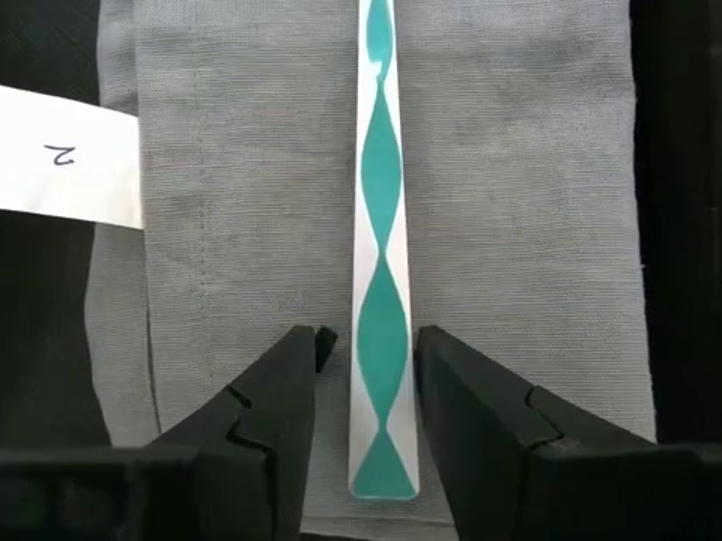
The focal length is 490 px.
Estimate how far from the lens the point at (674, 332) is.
12.0 cm.

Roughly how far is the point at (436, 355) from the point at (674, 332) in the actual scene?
6.8 cm.

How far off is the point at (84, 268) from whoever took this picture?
12.4 cm.

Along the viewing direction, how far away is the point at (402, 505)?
11.7 cm.

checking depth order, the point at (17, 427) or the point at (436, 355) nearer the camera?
The point at (436, 355).

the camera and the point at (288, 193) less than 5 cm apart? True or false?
False.

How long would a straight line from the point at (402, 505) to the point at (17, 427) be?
10.6 cm.

